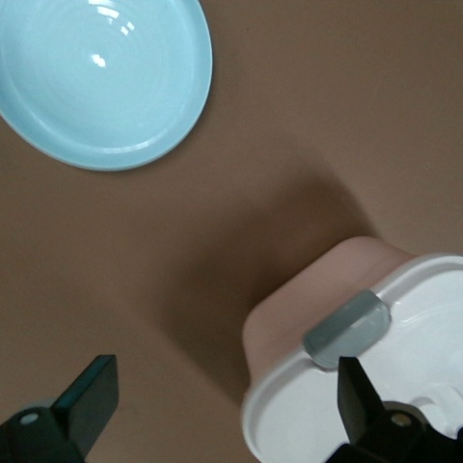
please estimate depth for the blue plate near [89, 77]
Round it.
32 centimetres.
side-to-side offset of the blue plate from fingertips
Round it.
Left by 13 centimetres.
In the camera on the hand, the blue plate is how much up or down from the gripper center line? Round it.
Up by 18 centimetres.
